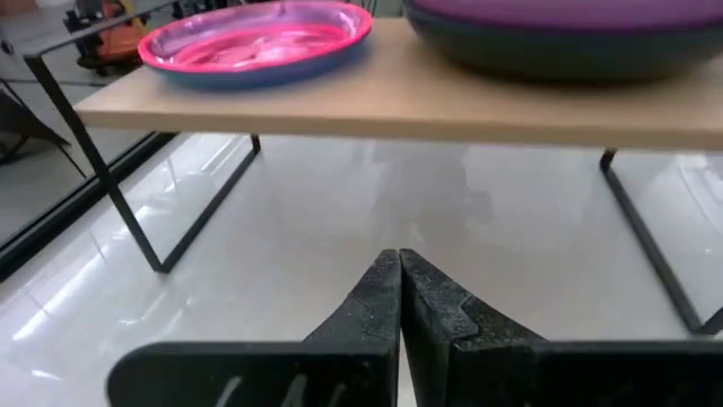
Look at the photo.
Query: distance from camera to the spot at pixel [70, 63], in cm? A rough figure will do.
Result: 343 centimeters
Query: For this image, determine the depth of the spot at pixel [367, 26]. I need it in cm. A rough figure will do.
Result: 25 centimeters
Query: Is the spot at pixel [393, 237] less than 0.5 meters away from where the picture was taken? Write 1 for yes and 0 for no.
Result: 1
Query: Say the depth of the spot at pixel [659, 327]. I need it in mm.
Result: 251 millimeters
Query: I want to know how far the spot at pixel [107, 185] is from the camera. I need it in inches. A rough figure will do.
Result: 10 inches
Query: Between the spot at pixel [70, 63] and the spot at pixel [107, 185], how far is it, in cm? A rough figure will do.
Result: 432 centimeters
